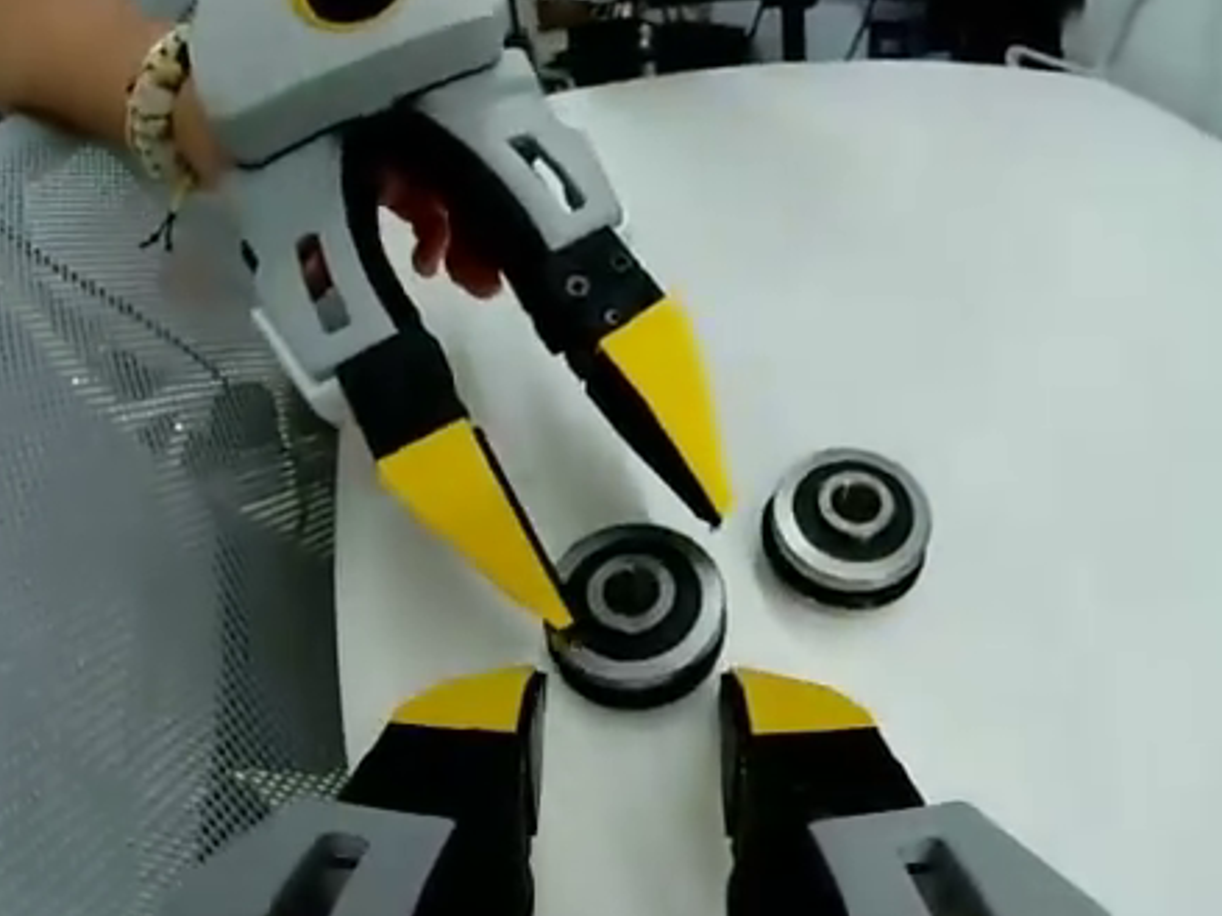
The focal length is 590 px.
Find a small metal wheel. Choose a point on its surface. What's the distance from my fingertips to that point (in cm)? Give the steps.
Where the fingertips would meet: at (650, 653), depth: about 12.5 cm
Small metal wheel: at (641, 644), depth: about 11.6 cm
Forward = object depth - fingertip depth = 11.6 - 12.5 = -0.9 cm
Right of the fingertips: about -0.2 cm
Down from the fingertips: about -0.7 cm
Total distance = sqrt(forward^2 + right^2 + down^2) = sqrt((-0.9)^2 + (-0.2)^2 + (-0.7)^2) = 1.2 cm
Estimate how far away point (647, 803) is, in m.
0.104
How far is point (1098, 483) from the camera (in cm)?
14.8
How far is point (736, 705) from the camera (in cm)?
9.2
